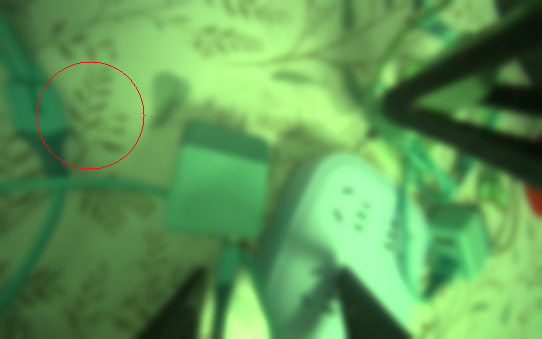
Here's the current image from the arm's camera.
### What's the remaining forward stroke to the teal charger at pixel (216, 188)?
0.7 centimeters

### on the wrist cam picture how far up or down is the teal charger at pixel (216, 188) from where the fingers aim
4.5 centimeters up

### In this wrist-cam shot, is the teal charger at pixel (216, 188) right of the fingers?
No

